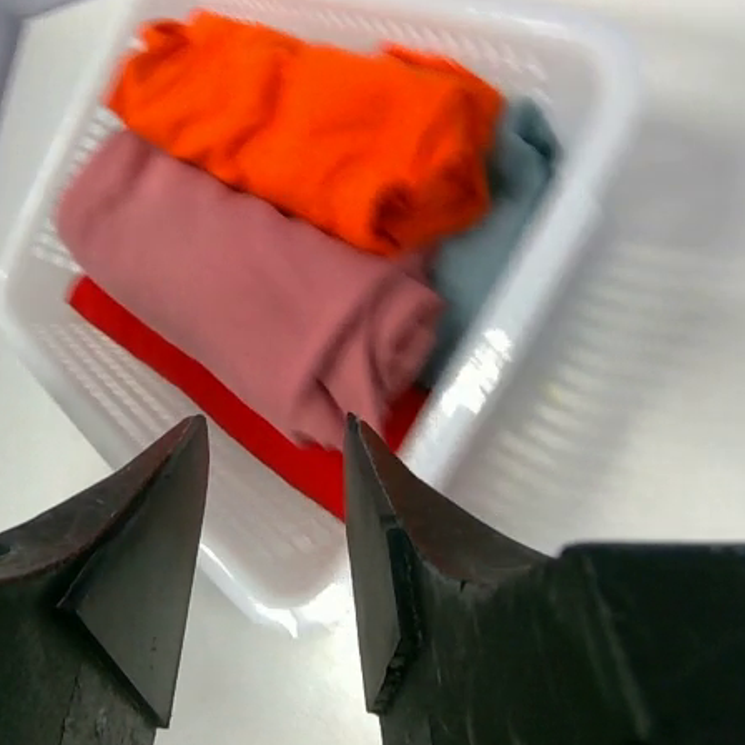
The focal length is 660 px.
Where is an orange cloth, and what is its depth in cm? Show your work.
Position in the image: (370, 145)
Endpoints: (272, 201), (345, 51)
Span in pixels = √((345 − 272)² + (201 − 51)²) = 167 px
Real span ≈ 7.8 cm
Distance from the camera = focal length × real span ÷ span in pixels = 660 × 7.8 ÷ 167 = 30.8 cm
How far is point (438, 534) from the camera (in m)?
0.084
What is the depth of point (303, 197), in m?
0.315
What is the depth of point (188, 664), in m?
0.413
